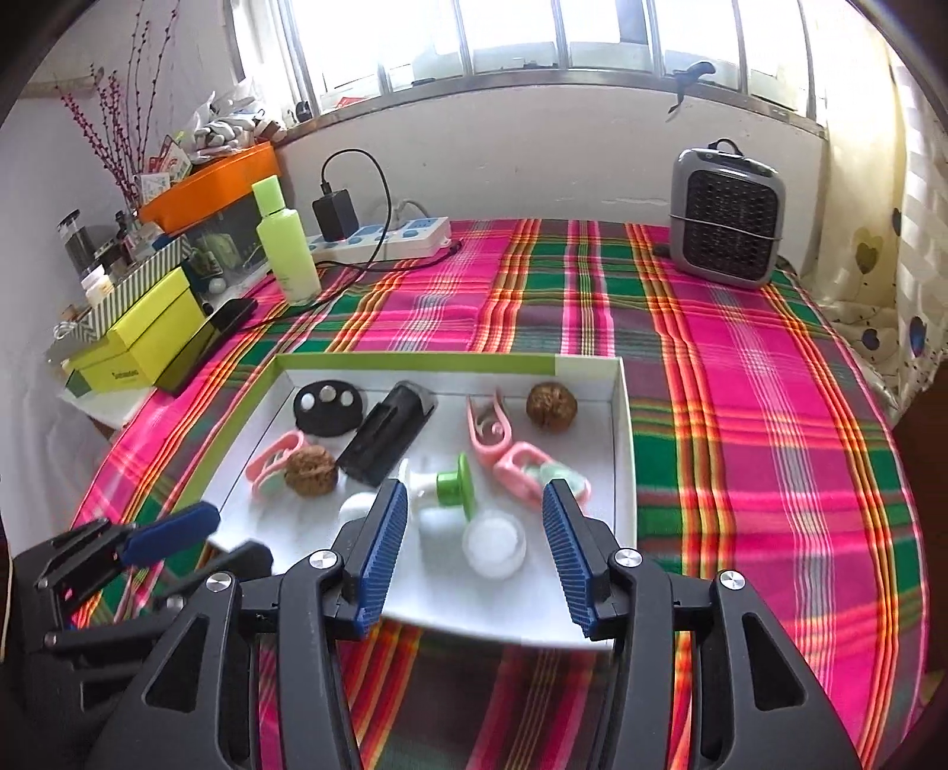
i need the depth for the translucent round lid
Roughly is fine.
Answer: 6 inches
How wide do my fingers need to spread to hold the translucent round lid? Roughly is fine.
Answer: 1 inch
